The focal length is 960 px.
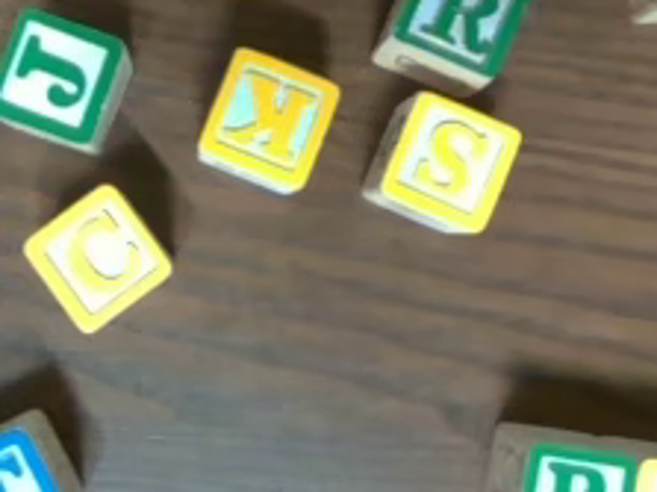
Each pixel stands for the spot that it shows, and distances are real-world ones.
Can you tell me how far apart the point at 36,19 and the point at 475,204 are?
0.414 feet

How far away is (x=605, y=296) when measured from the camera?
0.976 feet

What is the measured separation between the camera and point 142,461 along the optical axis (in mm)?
279

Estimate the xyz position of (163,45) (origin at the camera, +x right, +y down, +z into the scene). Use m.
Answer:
(-0.049, -0.059, 0.279)

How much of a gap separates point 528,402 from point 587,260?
45 millimetres

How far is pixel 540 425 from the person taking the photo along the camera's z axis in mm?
295

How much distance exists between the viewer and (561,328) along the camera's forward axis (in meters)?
0.296

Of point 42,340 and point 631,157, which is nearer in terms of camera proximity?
point 42,340

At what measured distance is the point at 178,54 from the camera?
0.918 ft

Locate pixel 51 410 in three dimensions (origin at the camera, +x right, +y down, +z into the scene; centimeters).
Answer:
(-8.2, 4.9, 27.5)

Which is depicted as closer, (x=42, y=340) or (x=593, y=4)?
(x=42, y=340)

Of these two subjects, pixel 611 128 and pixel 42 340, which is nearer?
pixel 42 340

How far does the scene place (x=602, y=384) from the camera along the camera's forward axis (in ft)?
0.976

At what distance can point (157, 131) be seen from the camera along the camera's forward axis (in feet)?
0.916

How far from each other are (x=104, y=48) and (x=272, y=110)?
0.155 ft

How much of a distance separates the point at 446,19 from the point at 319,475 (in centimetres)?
13.5

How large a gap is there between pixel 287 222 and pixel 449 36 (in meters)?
0.070

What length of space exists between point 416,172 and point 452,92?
0.129 ft

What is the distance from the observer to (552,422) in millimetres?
296

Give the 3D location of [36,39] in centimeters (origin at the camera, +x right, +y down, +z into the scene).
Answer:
(-7.7, -5.5, 24.5)

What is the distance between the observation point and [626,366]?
0.979 ft
